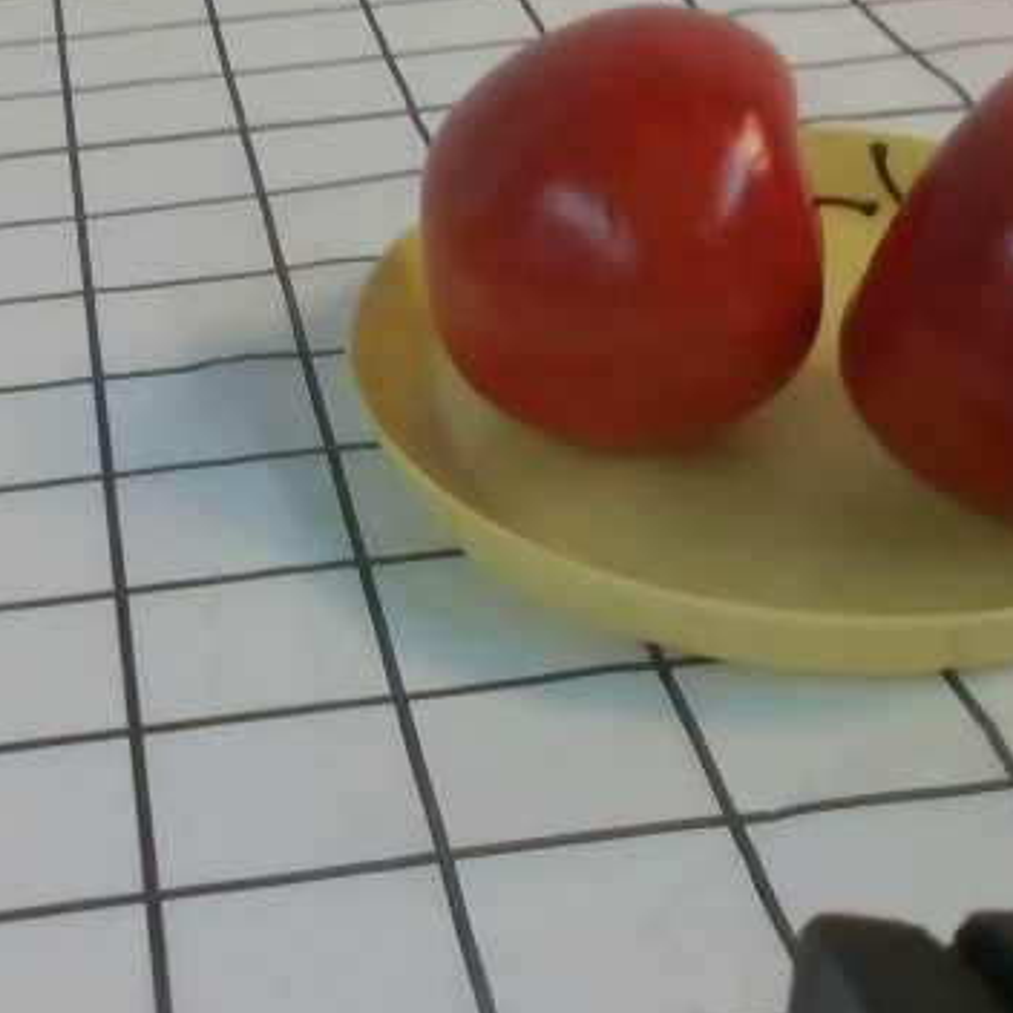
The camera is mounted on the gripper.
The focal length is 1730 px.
> Which side of the image would the yellow plate at (781,545) move toward on its way to the red apple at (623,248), the left or the right? Return JSON.
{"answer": "left"}
> Would a 4 cm gap between the fingers be too small for the red apple? Return JSON.
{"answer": true}
> is the red apple down or up from the yellow plate at (781,545) in the photo? one word answer
Return JSON.
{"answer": "up"}
